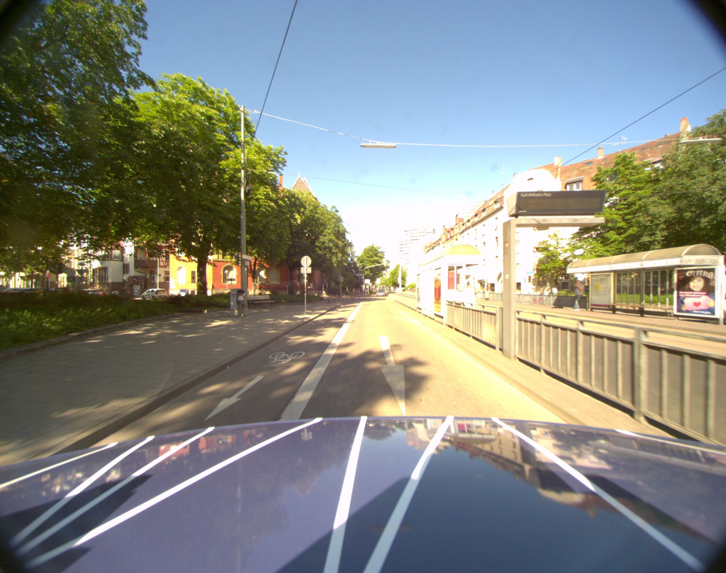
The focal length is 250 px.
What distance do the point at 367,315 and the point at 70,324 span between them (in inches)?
456

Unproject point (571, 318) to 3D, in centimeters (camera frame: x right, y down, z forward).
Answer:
(1060, 151, 1307)

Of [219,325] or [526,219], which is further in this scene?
[219,325]

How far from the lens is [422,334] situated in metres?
8.90

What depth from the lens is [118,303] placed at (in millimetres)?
11086

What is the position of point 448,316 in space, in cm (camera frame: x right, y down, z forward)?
(287, 92, 873)

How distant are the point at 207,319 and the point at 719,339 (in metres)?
18.4

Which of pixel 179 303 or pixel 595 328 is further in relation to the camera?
pixel 179 303

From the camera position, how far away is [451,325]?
8.40 meters

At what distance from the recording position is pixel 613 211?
22.3m

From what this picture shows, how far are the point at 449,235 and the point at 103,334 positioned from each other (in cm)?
7570

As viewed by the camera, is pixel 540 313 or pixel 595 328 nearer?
pixel 595 328

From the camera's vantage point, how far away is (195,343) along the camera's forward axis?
700 centimetres

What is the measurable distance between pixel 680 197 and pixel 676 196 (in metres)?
0.28

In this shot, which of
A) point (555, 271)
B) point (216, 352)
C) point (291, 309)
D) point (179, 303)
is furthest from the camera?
point (555, 271)

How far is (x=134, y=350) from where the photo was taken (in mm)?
6136

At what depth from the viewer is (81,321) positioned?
745 centimetres

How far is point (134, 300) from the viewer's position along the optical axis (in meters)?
12.0

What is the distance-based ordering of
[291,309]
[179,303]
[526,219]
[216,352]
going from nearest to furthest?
[526,219]
[216,352]
[179,303]
[291,309]

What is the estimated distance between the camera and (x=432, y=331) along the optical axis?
8997 mm

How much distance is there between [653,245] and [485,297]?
12.6 m

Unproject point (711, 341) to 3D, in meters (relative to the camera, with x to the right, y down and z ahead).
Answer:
(10.41, 1.57, 7.65)

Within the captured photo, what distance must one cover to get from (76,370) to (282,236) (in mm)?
16706
